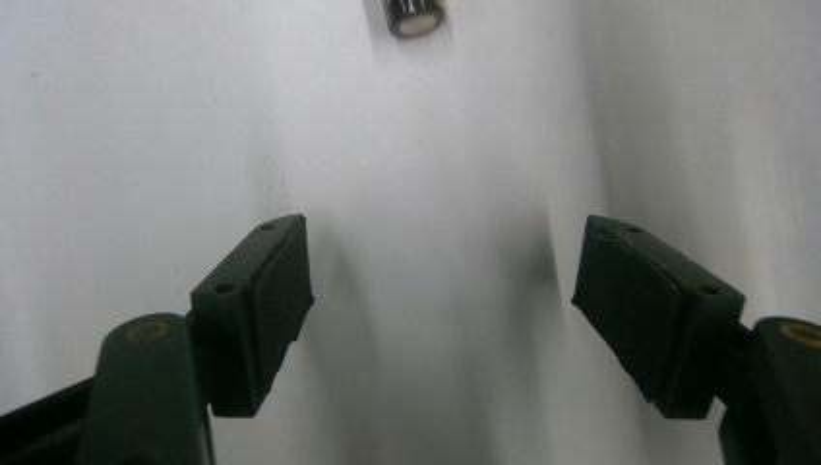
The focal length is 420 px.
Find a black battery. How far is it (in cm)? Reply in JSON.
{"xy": [409, 22], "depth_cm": 10.0}
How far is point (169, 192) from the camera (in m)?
0.11
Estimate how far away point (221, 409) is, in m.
0.07
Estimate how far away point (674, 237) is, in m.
0.12
